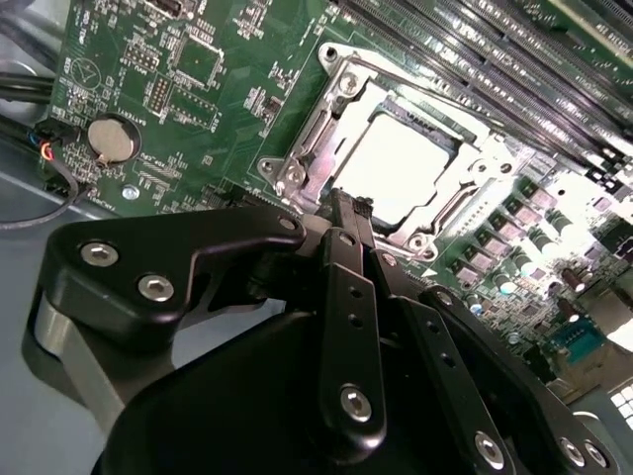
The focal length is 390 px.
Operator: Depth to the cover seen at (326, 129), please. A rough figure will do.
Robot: I'd say 17 cm.
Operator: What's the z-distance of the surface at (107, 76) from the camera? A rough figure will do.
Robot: About 16 cm from the camera.
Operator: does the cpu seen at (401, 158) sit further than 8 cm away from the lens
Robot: yes
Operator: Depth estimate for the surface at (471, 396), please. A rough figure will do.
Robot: The depth is 8 cm.
